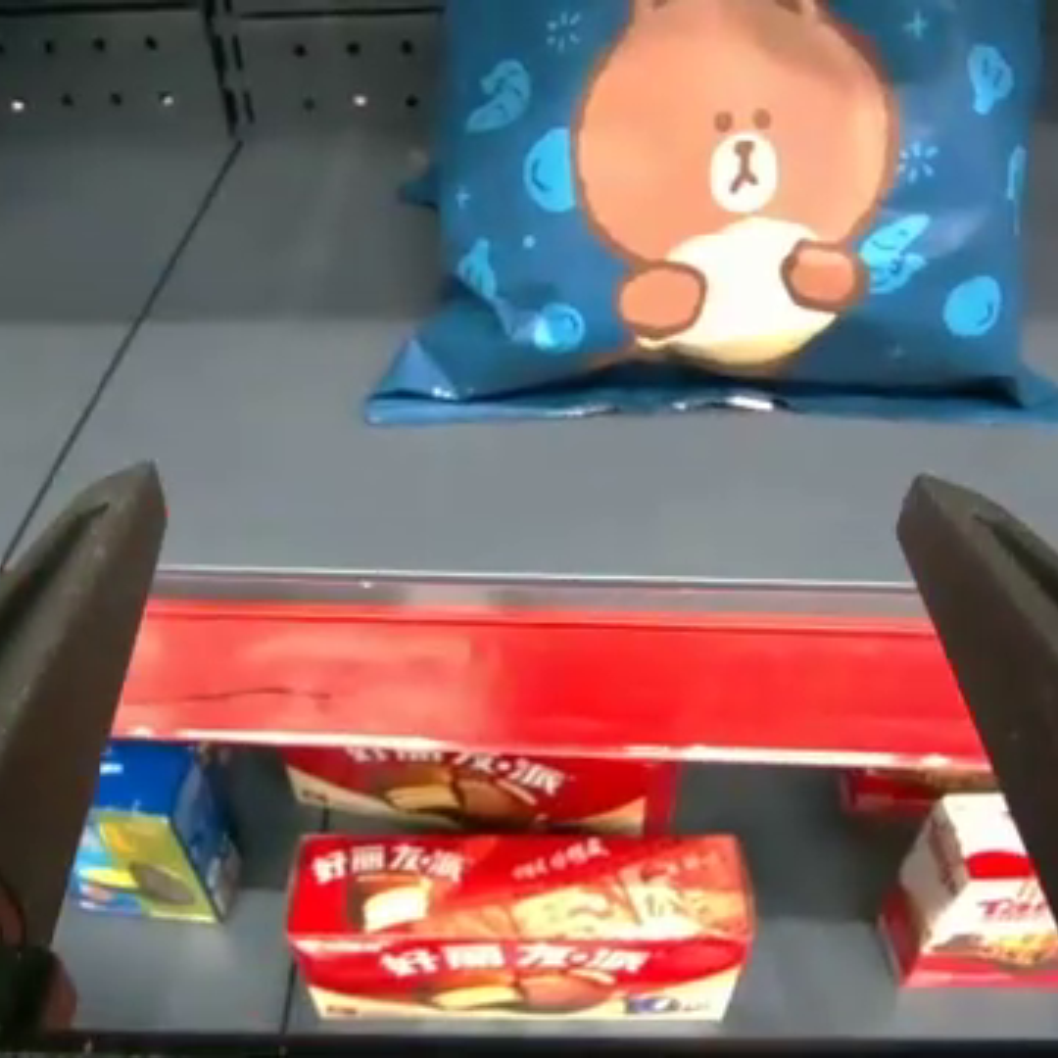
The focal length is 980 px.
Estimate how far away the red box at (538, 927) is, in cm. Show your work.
Actual size: about 24.1 cm
Opposite edges: (289, 927), (753, 927)
Size in pixels = 753 - 289 = 464 px
Depth = focal length * actual size / size in pixels = 980 * 24.1 / 464 = 50.9 cm
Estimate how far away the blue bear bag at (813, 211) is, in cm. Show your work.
Actual size: about 16.7 cm
Opposite edges: (439, 211), (1021, 211)
Size in pixels = 1021 - 439 = 582 px
Depth = focal length * actual size / size in pixels = 980 * 16.7 / 582 = 28.1 cm
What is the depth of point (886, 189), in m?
0.28
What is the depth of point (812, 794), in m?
0.64
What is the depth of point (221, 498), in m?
0.29
